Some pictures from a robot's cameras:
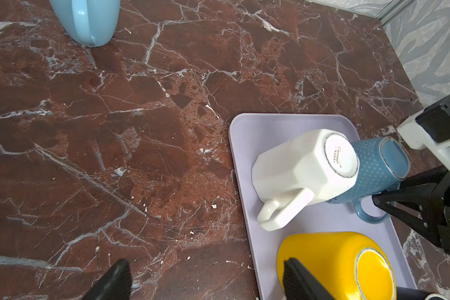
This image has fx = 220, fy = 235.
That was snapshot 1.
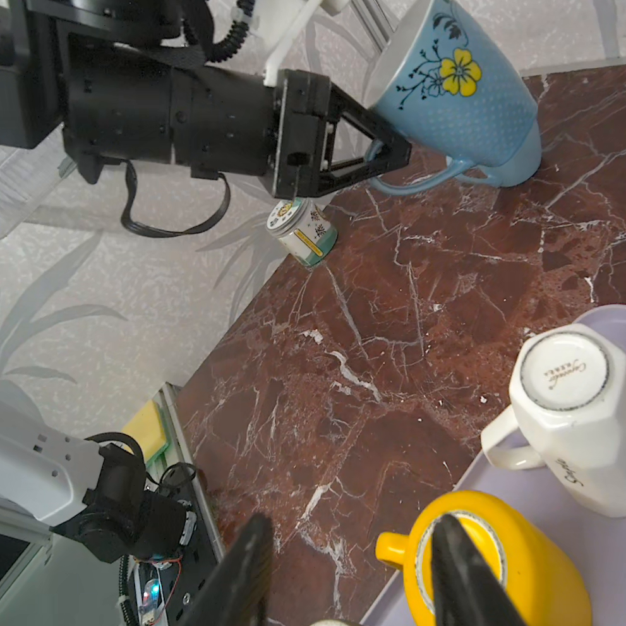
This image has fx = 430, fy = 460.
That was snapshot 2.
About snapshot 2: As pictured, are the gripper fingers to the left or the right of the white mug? left
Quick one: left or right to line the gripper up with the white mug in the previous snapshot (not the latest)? right
